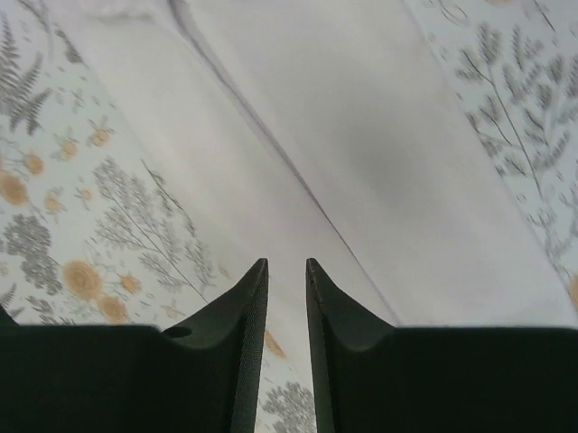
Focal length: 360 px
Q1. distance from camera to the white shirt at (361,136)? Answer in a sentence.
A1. Relative to the camera, the white shirt at (361,136) sits at a depth of 25.4 cm.

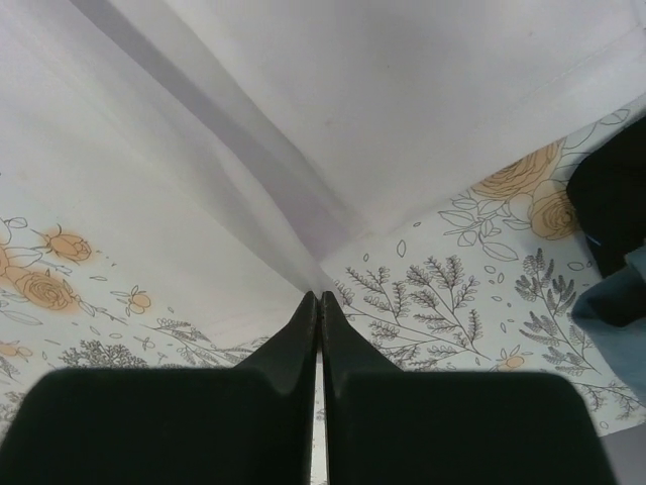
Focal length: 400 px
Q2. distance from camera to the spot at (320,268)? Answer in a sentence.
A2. Relative to the camera, the spot at (320,268) sits at a depth of 20.0 cm.

